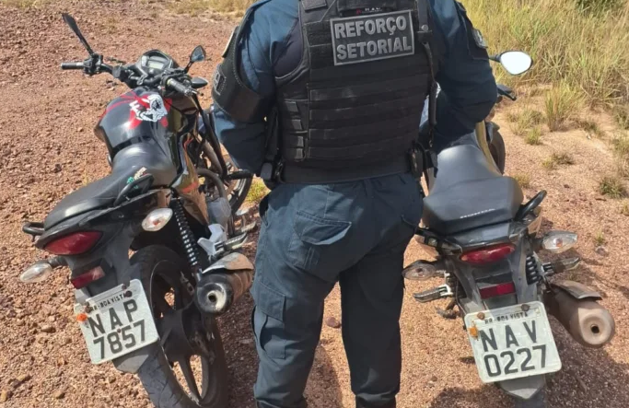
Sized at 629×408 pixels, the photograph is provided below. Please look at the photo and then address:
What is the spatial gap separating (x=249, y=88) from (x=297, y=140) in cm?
21

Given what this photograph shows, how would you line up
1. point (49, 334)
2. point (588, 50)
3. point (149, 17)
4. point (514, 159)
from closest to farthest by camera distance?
point (49, 334), point (514, 159), point (588, 50), point (149, 17)

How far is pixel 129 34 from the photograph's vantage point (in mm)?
7891

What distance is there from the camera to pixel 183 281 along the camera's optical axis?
8.19 ft

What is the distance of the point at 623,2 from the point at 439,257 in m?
5.80

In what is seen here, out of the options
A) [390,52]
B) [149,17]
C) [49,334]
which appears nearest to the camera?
[390,52]

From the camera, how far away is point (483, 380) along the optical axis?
2.00 metres

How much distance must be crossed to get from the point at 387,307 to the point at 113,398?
140cm

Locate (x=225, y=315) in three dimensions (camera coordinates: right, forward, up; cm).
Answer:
(-48, 317, -60)

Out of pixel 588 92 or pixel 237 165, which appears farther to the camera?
pixel 588 92

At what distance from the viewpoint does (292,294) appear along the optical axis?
1889 millimetres

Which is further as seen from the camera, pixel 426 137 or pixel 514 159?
pixel 514 159

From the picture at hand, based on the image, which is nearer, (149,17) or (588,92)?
(588,92)

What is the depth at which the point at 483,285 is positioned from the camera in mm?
2012

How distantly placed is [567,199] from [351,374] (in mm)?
2639

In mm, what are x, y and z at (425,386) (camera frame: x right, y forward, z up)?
(501, 2680, -828)

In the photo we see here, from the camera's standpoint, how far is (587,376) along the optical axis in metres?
2.69

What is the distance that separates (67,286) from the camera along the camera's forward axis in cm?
329

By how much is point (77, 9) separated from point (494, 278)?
27.5 ft

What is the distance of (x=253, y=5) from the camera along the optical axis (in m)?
1.66

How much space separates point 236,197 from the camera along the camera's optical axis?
3855 millimetres

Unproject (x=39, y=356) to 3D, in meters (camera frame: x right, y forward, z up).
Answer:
(-1.33, 2.84, -0.74)

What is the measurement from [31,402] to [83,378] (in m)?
0.23
